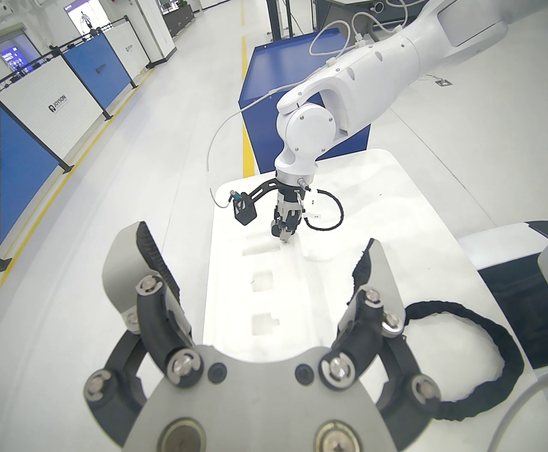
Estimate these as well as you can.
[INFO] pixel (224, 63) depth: 3.57 meters
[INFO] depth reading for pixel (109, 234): 1.68 meters
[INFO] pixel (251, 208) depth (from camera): 0.39 meters
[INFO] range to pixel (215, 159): 1.96 meters
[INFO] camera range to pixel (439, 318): 0.36 meters
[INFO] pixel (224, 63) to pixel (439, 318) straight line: 4.60 meters
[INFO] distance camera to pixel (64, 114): 2.69 meters
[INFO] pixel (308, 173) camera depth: 0.36 meters
